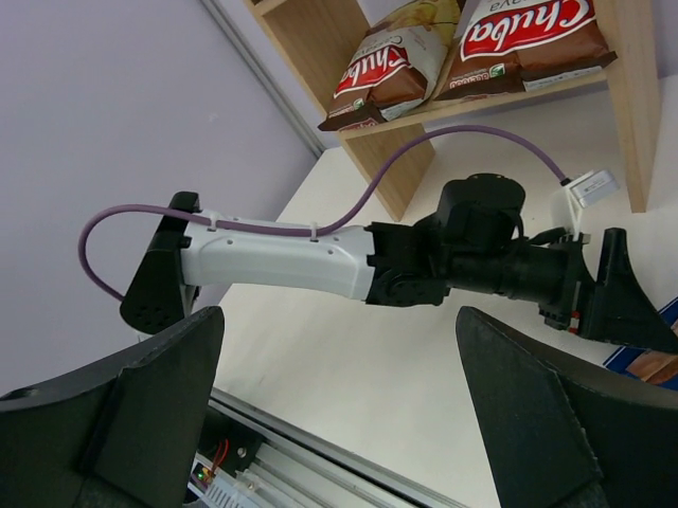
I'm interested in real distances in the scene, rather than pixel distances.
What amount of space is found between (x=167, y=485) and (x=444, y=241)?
0.32 metres

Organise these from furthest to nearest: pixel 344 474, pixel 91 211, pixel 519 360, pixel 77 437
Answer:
pixel 91 211 → pixel 344 474 → pixel 519 360 → pixel 77 437

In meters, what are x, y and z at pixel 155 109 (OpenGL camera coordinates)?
(-0.406, 0.322, -0.888)

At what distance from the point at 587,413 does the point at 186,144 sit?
1003 millimetres

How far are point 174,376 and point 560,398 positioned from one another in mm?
89

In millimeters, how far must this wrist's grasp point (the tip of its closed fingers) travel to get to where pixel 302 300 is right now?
659

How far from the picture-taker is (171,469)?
10.4cm

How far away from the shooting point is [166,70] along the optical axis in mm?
903

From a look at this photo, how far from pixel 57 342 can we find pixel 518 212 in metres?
0.83

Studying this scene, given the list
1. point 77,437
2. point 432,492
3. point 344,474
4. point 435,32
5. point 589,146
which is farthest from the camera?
point 589,146

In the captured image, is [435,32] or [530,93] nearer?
[530,93]

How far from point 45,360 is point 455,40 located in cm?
90.4

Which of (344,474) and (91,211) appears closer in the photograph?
(344,474)

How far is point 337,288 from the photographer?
15.87 inches

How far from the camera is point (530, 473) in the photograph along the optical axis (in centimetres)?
9.1

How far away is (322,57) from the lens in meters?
0.63

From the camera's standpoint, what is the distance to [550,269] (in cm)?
38.6

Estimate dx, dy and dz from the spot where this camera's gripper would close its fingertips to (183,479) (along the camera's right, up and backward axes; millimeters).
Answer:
(-42, -41, 37)

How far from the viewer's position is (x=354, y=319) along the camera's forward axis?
0.69 meters

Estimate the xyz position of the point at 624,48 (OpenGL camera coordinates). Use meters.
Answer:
(0.273, 0.205, -0.398)

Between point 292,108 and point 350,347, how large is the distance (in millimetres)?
743

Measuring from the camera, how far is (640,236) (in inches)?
20.06

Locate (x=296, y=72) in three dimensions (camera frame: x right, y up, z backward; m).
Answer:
(-0.069, 0.272, -0.602)

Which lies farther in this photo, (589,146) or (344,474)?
(589,146)

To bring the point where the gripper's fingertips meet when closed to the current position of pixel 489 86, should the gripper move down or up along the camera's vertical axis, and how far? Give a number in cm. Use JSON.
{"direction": "up", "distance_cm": 20.9}

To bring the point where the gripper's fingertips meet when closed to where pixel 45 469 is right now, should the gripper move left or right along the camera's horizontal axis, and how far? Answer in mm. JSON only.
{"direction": "left", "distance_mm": 43}

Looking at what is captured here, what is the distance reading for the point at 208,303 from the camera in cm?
98.5
